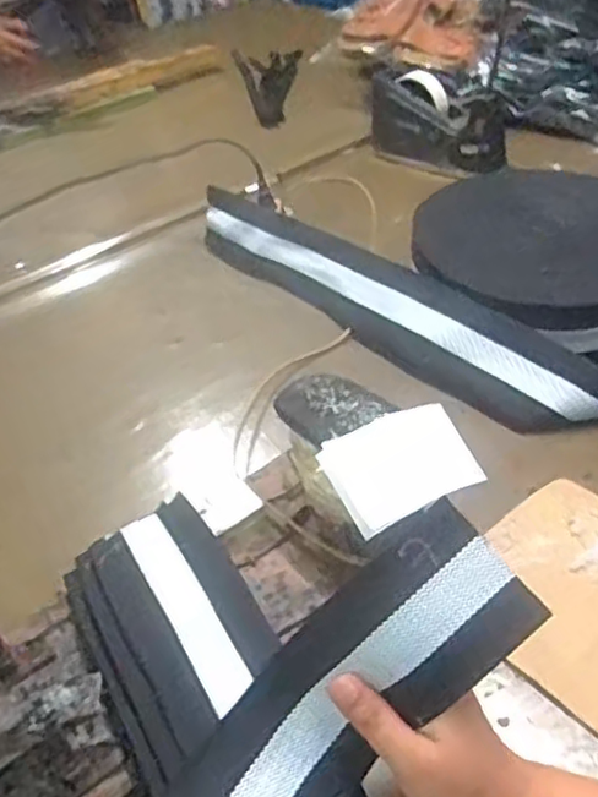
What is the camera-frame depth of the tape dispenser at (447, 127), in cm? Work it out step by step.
Edge pixels: (370, 104), (505, 140)
Physical size across the view ≈ 19.3 cm
Apparent size = √((505 - 370)² + (140 - 104)²) = 140 px
Focal length ≈ 780 px
Depth = focal length × physical size / apparent size = 780 × 19.3 / 140 = 107.5 cm
